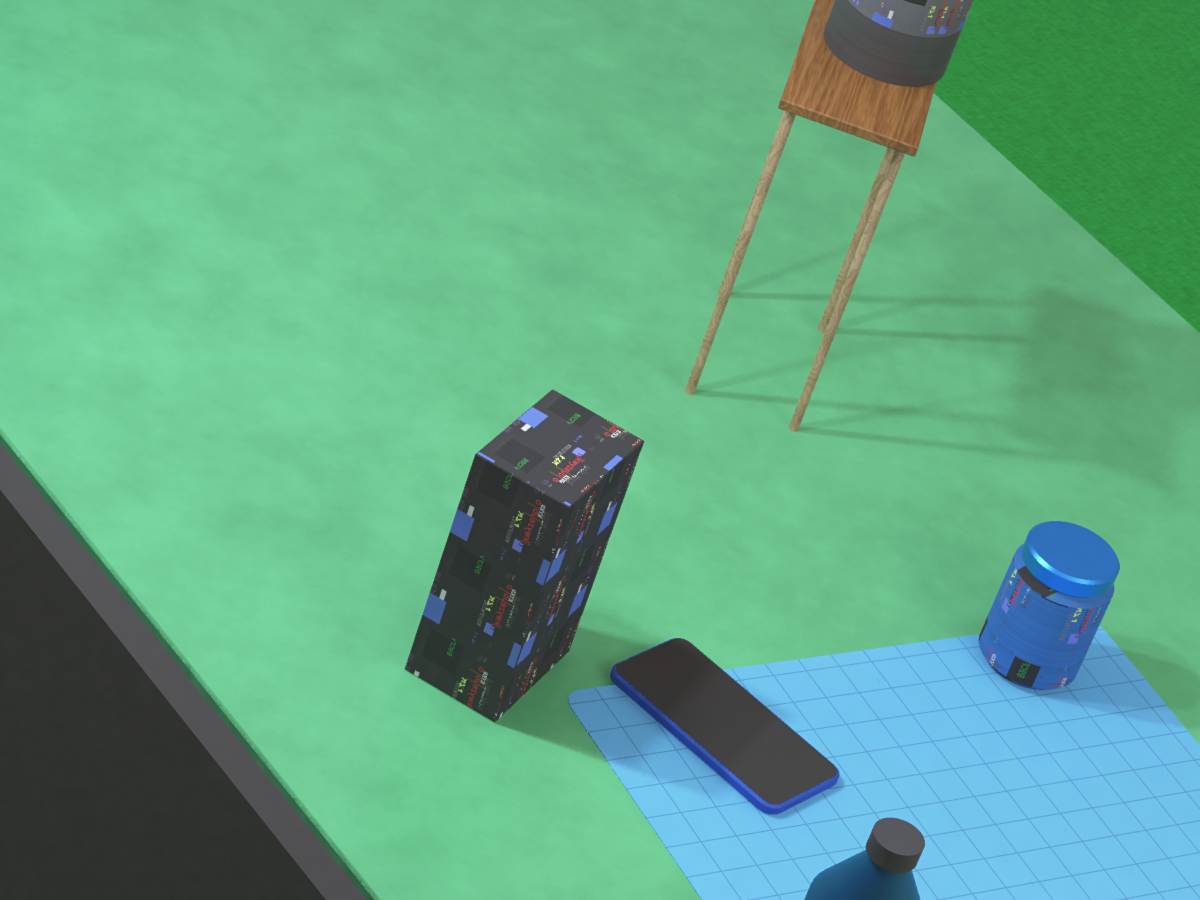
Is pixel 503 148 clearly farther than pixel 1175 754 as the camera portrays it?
Yes

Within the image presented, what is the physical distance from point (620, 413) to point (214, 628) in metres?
0.417

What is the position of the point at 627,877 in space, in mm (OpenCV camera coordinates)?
(16, 254, 2358)

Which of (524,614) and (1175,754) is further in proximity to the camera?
(1175,754)

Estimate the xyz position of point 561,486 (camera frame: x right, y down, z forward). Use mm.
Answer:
(-23, 22, 2353)

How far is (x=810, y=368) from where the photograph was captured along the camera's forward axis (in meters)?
2.851

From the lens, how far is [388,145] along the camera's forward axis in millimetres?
2931

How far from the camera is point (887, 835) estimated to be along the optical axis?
2.165 metres

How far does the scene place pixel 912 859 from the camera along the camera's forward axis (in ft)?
7.087

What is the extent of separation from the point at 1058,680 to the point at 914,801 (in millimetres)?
174

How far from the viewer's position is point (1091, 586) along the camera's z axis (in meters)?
2.565

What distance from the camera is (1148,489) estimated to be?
284.9 centimetres

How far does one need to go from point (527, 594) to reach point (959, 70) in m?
2.300

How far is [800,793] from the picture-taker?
2.451 meters

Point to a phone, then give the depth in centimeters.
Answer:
(725, 725), 248.4 centimeters

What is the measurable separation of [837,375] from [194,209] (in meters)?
0.474

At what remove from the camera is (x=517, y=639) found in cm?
240.0

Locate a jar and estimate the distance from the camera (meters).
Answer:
(1049,605), 2.572 meters

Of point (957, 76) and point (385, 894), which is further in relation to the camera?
point (957, 76)
